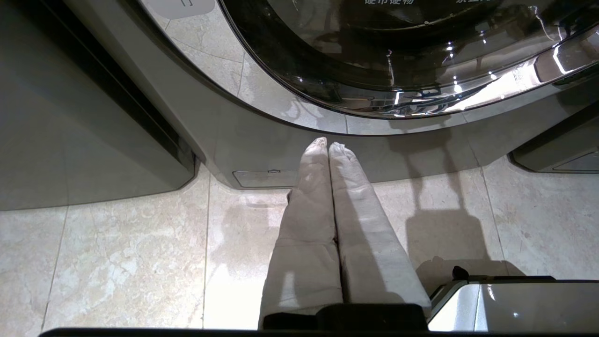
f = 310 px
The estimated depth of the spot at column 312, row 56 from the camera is 325 mm.
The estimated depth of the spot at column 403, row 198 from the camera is 719 mm.
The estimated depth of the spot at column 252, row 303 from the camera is 649 mm.
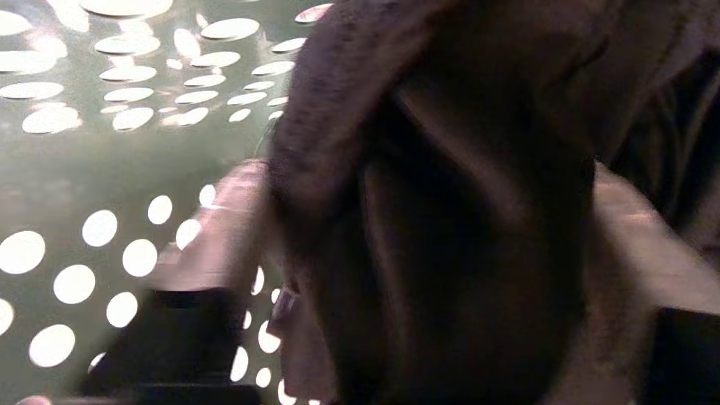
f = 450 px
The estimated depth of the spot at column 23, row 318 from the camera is 171 mm.
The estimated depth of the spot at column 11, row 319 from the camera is 169 mm.
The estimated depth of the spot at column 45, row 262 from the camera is 179 mm.
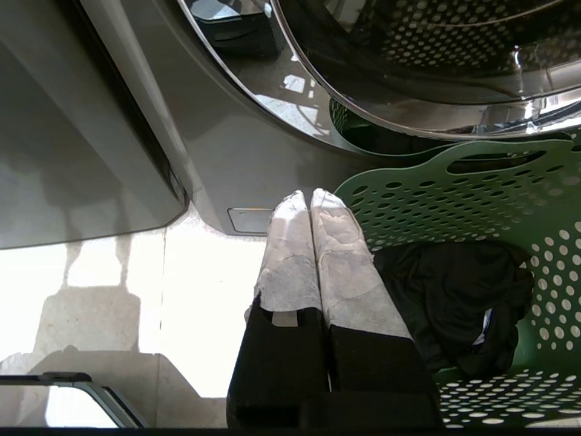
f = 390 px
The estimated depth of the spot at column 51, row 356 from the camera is 632 mm.
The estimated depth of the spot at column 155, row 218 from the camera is 660 mm.
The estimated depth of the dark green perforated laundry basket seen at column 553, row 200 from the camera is 534 mm.
